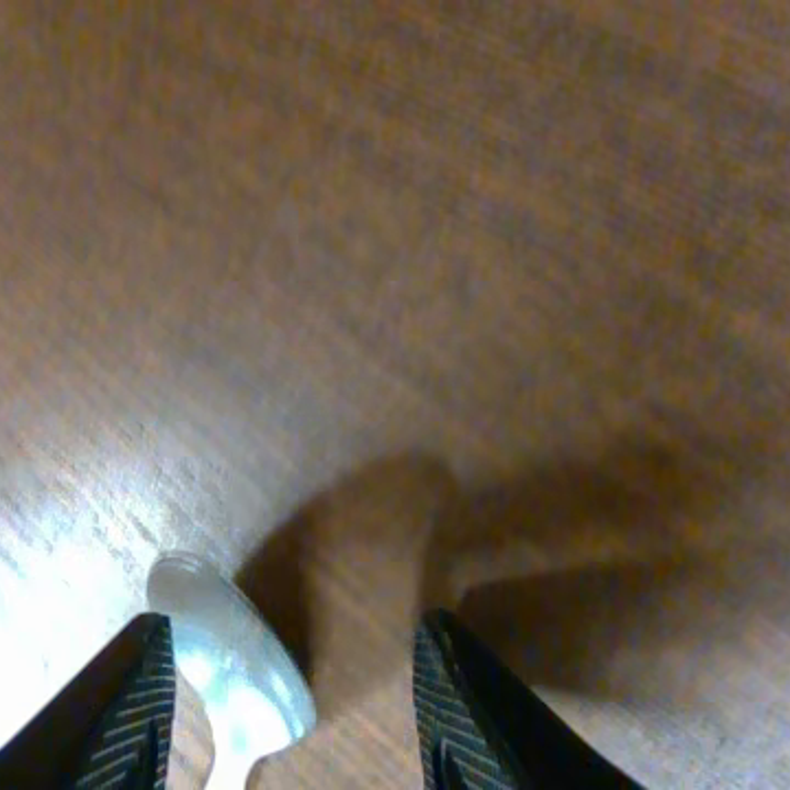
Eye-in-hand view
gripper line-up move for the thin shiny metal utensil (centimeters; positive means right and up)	(-0.9, -1.4)
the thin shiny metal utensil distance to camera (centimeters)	11.0
